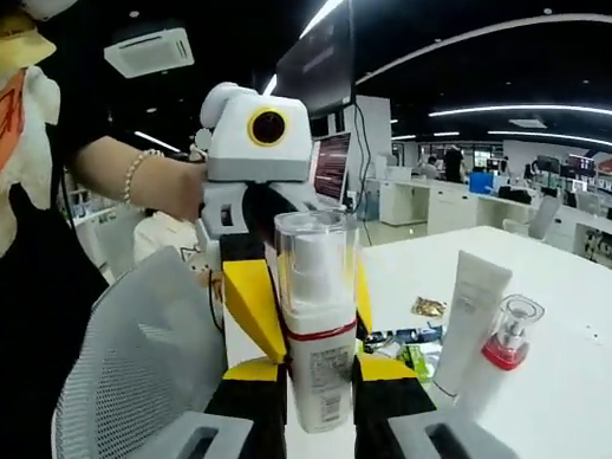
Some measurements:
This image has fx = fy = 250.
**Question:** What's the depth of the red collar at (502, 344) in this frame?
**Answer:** 136 mm.

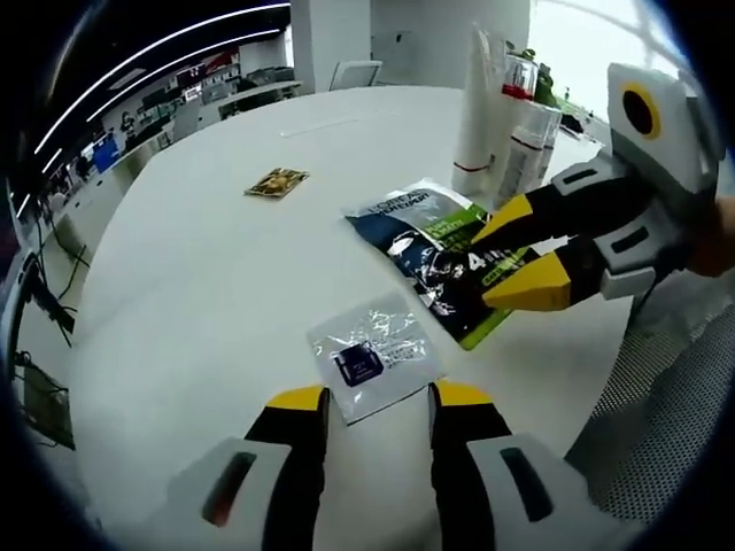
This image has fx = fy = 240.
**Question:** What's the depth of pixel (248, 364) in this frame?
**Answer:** 131 mm.

